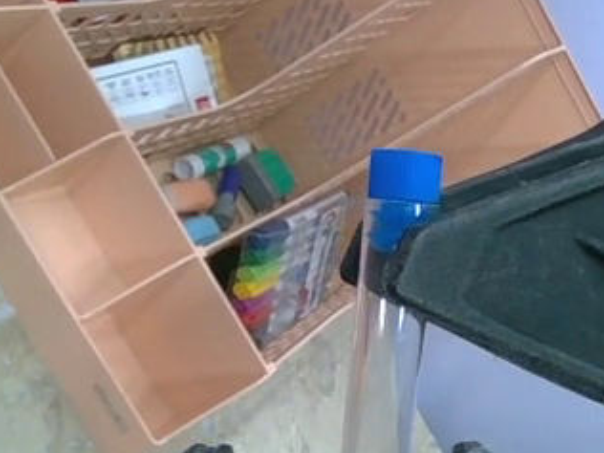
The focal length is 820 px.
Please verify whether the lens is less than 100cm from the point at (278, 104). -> yep
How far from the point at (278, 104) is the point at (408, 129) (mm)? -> 107mm
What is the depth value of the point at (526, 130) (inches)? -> 24.6in
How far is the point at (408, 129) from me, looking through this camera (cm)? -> 66.4cm
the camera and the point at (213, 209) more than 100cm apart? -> nope
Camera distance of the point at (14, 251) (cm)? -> 46.7cm
